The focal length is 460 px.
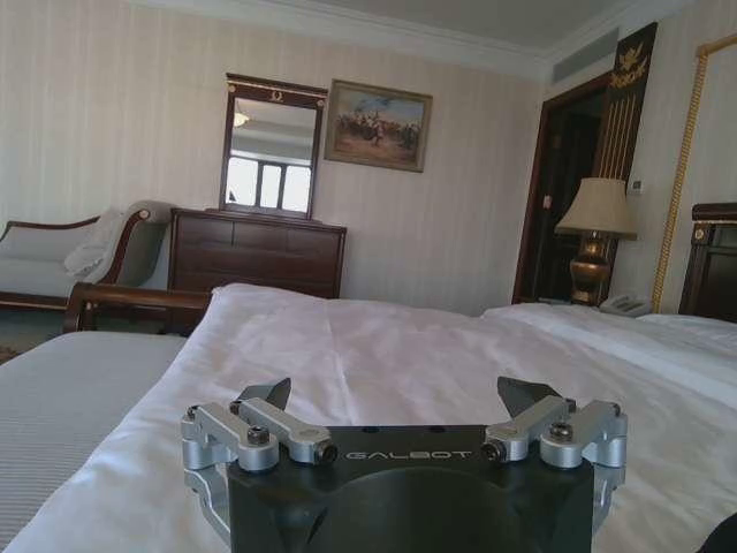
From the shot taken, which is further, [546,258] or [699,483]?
[546,258]

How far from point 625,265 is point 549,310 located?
1.230m

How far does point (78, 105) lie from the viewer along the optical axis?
314.6 centimetres

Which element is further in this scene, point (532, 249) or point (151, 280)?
point (532, 249)

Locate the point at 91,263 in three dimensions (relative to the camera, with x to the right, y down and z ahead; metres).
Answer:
(-1.695, -0.120, 2.738)

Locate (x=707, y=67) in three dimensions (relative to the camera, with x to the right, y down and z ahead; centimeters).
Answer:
(165.8, -106.4, 223.2)

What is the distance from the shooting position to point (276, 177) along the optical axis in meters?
3.417

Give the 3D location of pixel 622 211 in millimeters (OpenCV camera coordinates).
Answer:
(1347, -384, 2430)

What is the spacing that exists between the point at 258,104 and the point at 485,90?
1.788m

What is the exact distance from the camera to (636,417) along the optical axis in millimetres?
787

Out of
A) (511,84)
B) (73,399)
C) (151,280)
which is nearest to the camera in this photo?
(73,399)

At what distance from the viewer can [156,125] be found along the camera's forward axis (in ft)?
10.663

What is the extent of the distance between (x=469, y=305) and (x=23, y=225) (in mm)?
3363

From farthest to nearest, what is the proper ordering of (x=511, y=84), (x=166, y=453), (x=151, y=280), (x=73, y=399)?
1. (x=511, y=84)
2. (x=151, y=280)
3. (x=73, y=399)
4. (x=166, y=453)

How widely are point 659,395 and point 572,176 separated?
3.080 meters

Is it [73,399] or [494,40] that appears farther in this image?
[494,40]

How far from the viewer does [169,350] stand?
1.377 meters

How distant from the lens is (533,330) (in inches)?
60.06

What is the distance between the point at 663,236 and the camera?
2.370 m

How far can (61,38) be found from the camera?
307.6 centimetres

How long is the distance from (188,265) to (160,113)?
46.60 inches

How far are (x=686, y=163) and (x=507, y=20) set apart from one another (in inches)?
66.80

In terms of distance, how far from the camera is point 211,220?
2959 mm
